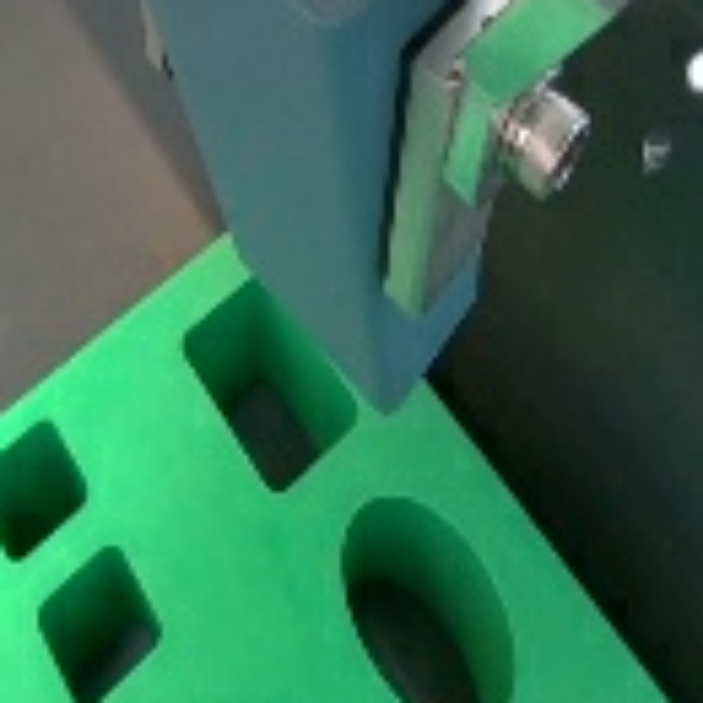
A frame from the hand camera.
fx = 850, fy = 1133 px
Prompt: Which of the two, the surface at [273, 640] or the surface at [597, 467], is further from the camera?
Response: the surface at [597, 467]

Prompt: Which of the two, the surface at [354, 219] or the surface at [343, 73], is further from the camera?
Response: the surface at [354, 219]

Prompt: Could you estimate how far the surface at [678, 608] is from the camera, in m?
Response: 0.258 meters

